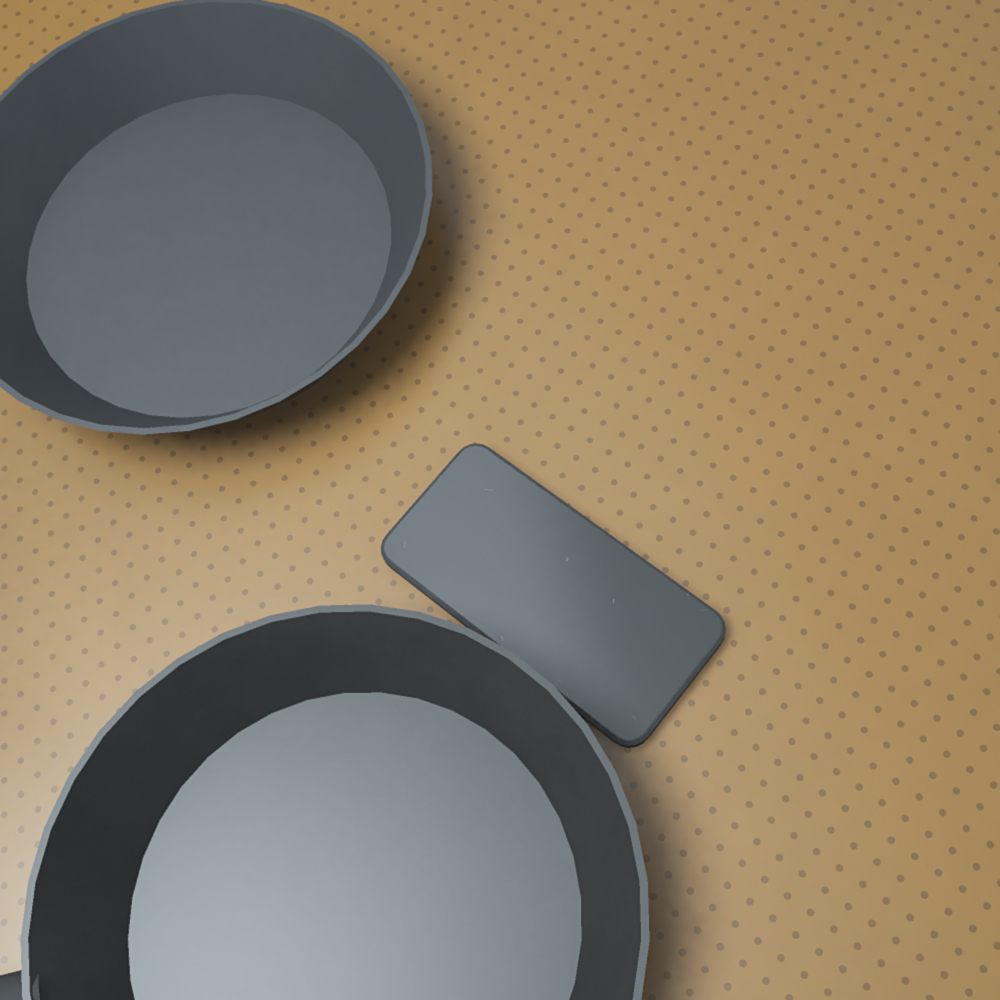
1. Camera-to-phone at (555,593) range?
579 mm
2. is the camera less than 300 mm away from the surface at (273,920)
(Y/N)
N
3. Estimate depth: the pan at (201,213).
677 mm
4. The surface at (571,243) vs the surface at (158,717): how much deeper into the scene is the first?
99 mm
5. What is the distance between the camera and the surface at (466,799)?
556 mm
6. At what distance from the camera does the surface at (373,913) appear?
543 mm
